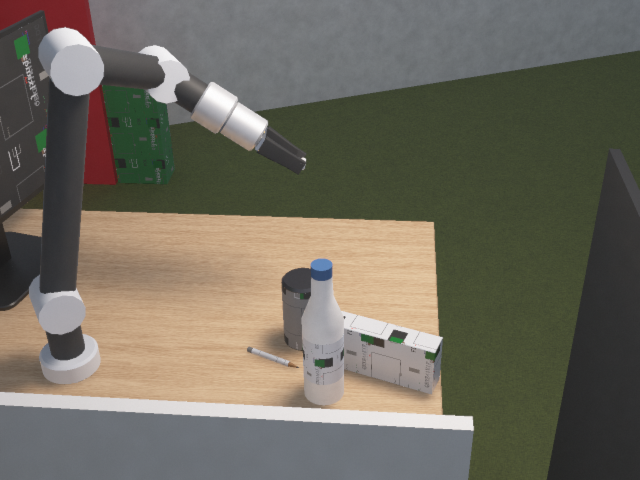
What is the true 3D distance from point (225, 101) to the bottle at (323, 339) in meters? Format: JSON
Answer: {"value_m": 0.40}
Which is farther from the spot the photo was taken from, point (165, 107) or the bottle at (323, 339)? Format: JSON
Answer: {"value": "point (165, 107)"}
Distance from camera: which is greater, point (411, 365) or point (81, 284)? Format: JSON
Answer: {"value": "point (81, 284)"}
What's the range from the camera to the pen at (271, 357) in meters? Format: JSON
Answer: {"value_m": 1.30}
